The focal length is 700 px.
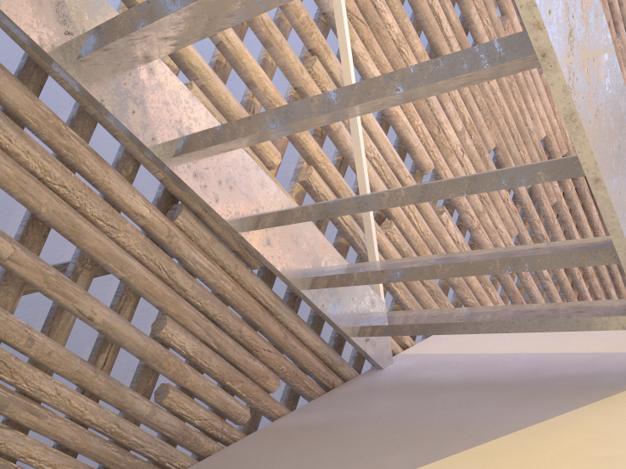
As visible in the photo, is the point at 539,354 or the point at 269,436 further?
the point at 539,354

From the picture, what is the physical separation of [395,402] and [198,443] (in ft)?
1.08

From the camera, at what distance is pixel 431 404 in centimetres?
107

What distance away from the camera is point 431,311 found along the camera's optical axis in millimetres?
1290

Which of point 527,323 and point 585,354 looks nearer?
point 527,323

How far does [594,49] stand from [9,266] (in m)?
0.65

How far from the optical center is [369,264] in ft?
3.97

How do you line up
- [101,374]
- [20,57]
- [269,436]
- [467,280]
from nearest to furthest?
[101,374] → [269,436] → [467,280] → [20,57]

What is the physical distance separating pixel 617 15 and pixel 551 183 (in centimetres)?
77

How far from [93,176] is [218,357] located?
30 cm

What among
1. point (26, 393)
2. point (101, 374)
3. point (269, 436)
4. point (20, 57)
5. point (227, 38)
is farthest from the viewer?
point (20, 57)

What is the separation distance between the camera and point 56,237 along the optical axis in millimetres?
2744

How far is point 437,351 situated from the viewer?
1.42m

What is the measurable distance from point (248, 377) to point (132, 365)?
1.88 metres

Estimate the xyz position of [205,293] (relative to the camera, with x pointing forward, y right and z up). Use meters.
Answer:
(1.06, -0.16, -0.09)

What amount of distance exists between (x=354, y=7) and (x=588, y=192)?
4.22ft

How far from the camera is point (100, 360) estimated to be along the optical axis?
0.97 metres

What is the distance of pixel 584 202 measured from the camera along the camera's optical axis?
95.7 inches

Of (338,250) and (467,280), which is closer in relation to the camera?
(338,250)

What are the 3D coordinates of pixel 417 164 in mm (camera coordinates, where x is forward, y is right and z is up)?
(1612, 219, 134)

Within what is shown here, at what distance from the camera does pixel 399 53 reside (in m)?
1.57

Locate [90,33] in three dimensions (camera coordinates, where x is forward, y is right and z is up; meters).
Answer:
(0.88, -0.24, 0.20)

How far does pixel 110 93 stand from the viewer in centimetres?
95
